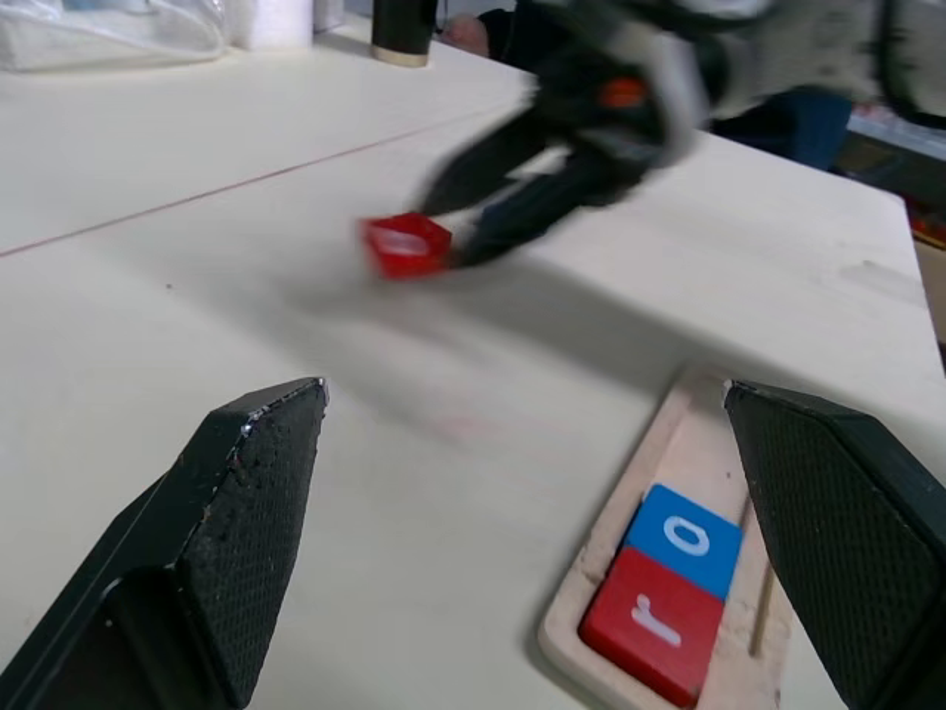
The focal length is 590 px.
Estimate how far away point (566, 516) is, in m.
0.187
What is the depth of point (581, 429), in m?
0.222
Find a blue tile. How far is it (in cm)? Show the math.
Pixel: (674, 531)
Edge pixels: (639, 512), (734, 566)
Apparent span = sqrt((734 - 639)**2 + (566 - 512)**2) = 109 px
Actual span ~ 3.1 cm
Distance from the camera = focal length * actual span / apparent span = 590 * 3.1 / 109 = 16.8 cm
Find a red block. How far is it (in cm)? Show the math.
Pixel: (652, 621)
Edge pixels: (599, 592), (708, 659)
Apparent span = sqrt((708 - 599)**2 + (659 - 592)**2) = 128 px
Actual span ~ 3.1 cm
Distance from the camera = focal length * actual span / apparent span = 590 * 3.1 / 128 = 14.3 cm
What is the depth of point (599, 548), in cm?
17.3
